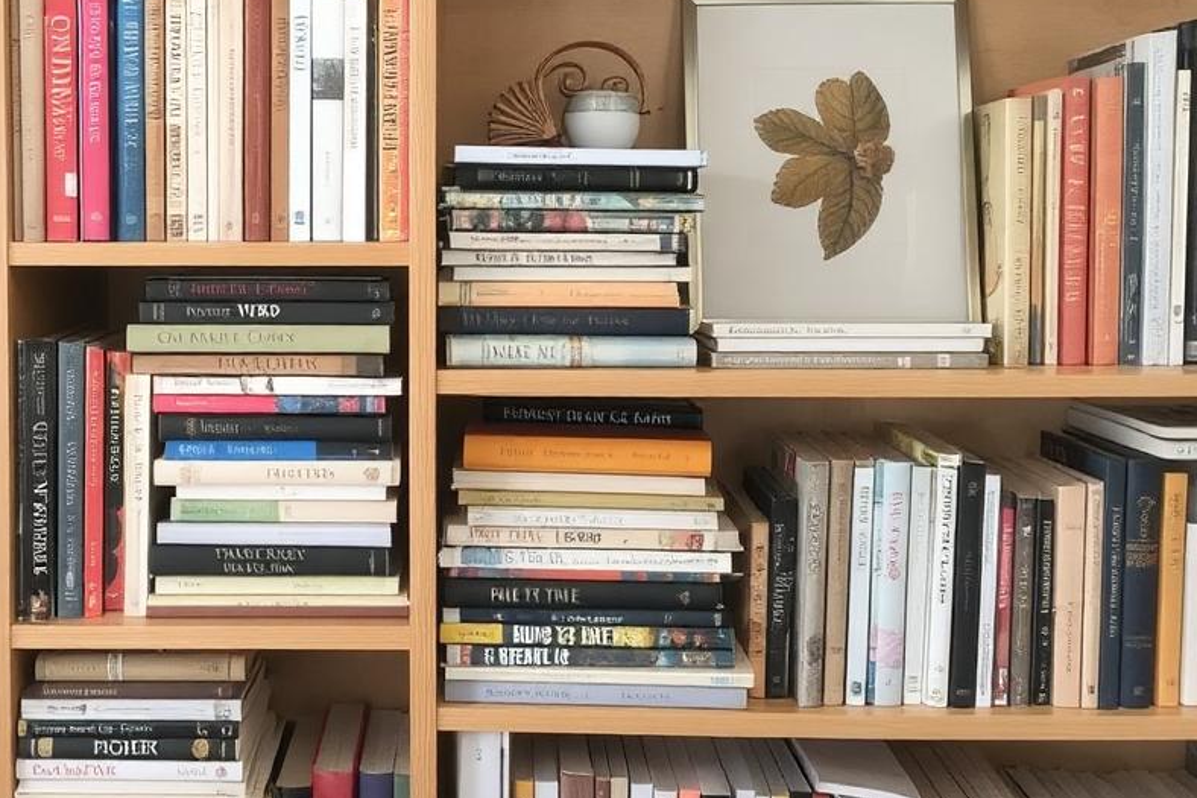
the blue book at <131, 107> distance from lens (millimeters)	1394
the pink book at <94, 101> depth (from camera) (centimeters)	139.1
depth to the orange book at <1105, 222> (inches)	55.4
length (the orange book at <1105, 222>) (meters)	0.214
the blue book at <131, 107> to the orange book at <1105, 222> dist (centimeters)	72.3
